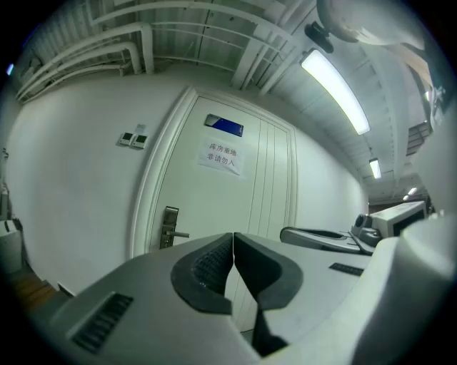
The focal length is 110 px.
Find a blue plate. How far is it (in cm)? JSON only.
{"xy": [225, 126], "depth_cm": 74.0}
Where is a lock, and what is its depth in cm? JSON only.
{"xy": [170, 227], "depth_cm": 51.4}
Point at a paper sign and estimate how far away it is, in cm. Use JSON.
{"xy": [222, 157], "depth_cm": 68.9}
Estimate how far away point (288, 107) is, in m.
1.079
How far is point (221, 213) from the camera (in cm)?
62.4
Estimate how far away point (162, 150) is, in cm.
56.4
